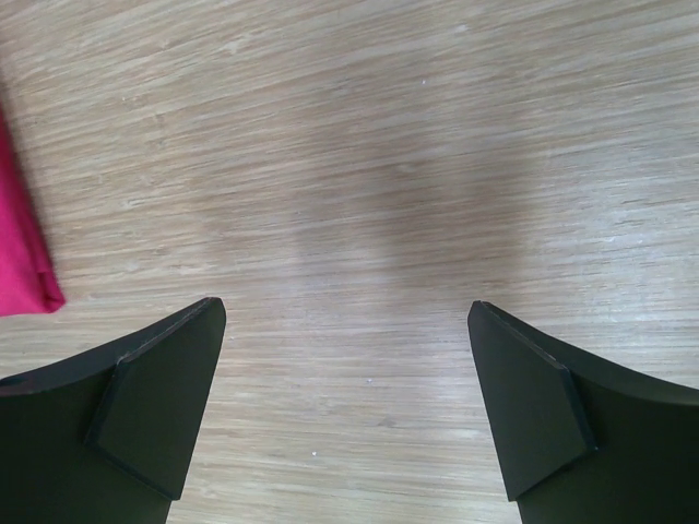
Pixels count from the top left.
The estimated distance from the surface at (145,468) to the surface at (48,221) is 225 mm.
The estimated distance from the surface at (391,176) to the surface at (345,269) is 49 mm.
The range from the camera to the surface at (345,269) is 205 mm.
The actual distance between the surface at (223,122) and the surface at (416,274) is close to 118 mm.
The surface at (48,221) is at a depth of 258 mm.
